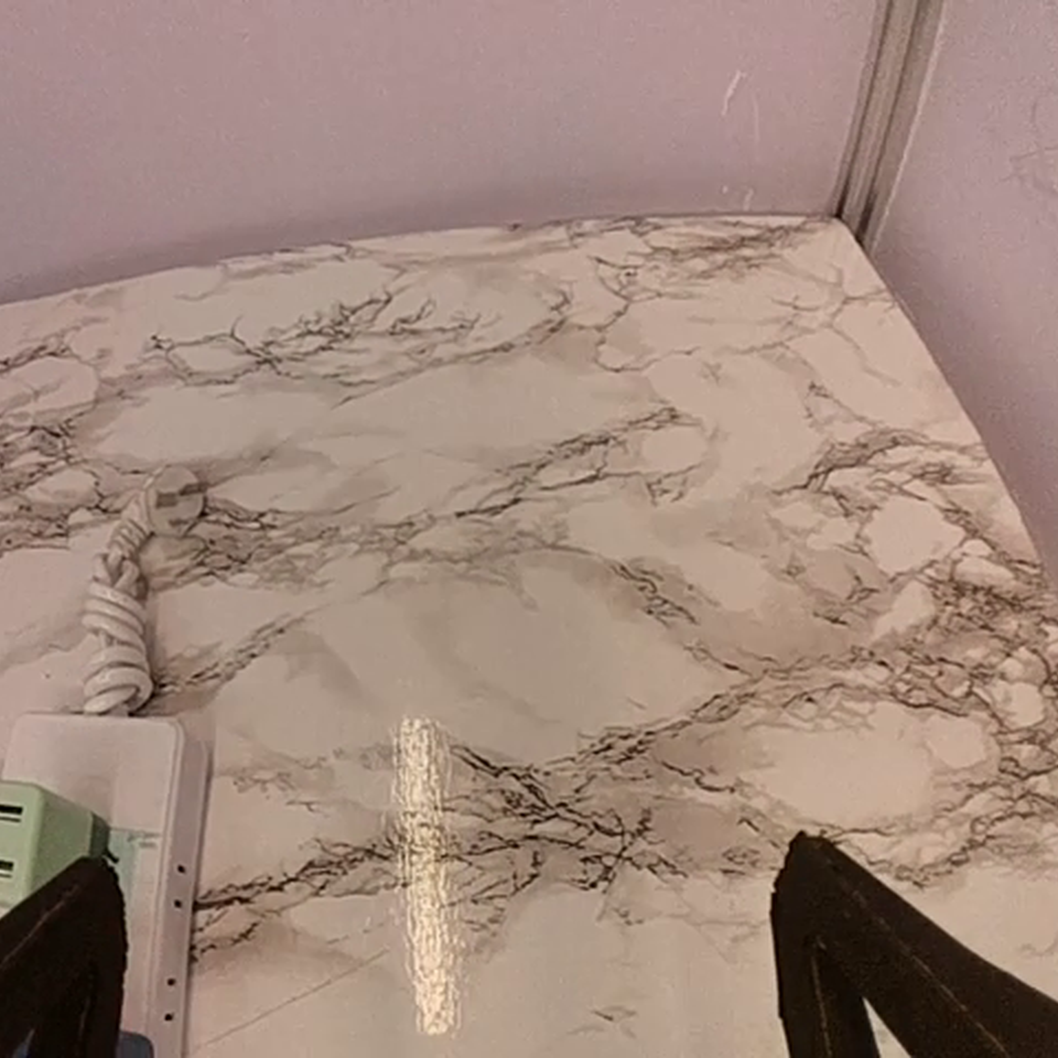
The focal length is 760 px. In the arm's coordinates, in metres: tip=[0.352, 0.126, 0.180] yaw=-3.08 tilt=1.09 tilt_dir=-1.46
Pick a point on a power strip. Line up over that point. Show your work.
Power strip: pixel (133, 770)
Going straight down, the gripper lands at: (483, 966)
Gap right in the picture ≈ -0.123 m
Gap up in the picture ≈ 0.064 m
Picture right, in the arm's axes = (cos(yaw), sin(yaw)) = (cos(-3.08), sin(-3.08)) = (-0.998, -0.062)
Picture up, in the arm's axes = (-sin(yaw), cos(yaw)) = (0.062, -0.998)
Move = gap right * picture right + gap up * picture up = -0.123 * (-0.998, -0.062) + 0.064 * (0.062, -0.998) = (0.127, -0.056) m
Target = tip + move = (0.352, 0.126) + (0.127, -0.056) = (0.479, 0.070) m
Distance to move = sqrt(0.127^2 + (-0.056)^2) = 0.139 m
Lined up to begin with (within 0.02 m)? 0.139 >= 0.02, so no
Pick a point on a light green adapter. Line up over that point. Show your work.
Light green adapter: pixel (29, 832)
Going straight down, the gripper lands at: (483, 966)
Gap right in the picture ≈ -0.134 m
Gap up in the picture ≈ 0.027 m
Picture right, in the arm's axes = (cos(yaw), sin(yaw)) = (cos(-3.08), sin(-3.08)) = (-0.998, -0.062)
Picture up, in the arm's axes = (-sin(yaw), cos(yaw)) = (0.062, -0.998)
Move = gap right * picture right + gap up * picture up = -0.134 * (-0.998, -0.062) + 0.027 * (0.062, -0.998) = (0.135, -0.019) m
Target = tip + move = (0.352, 0.126) + (0.135, -0.019) = (0.487, 0.107) m
Distance to move = sqrt(0.135^2 + (-0.019)^2) = 0.136 m
Lined up to begin with (within 0.02 m)? 0.136 >= 0.02, so no
